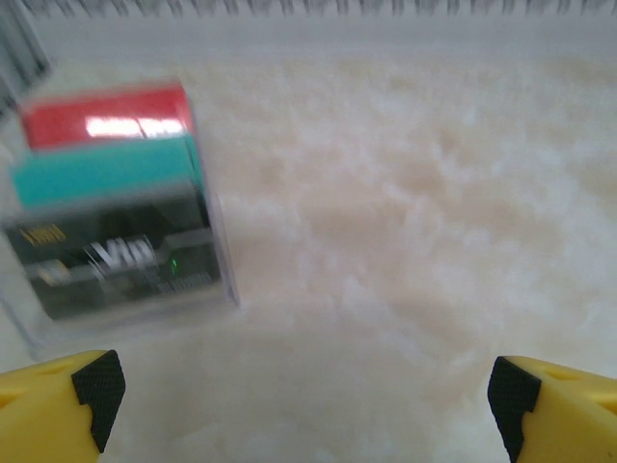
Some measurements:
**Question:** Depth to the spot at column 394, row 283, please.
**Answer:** 21.8 centimeters

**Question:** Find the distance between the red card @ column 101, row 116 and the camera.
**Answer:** 21.0 centimeters

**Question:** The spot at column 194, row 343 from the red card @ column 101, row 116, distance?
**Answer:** 13.6 centimeters

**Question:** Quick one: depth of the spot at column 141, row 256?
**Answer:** 19.0 centimeters

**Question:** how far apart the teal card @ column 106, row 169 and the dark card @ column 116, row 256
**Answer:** 4.5 centimeters

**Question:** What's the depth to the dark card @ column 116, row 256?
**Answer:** 18.8 centimeters

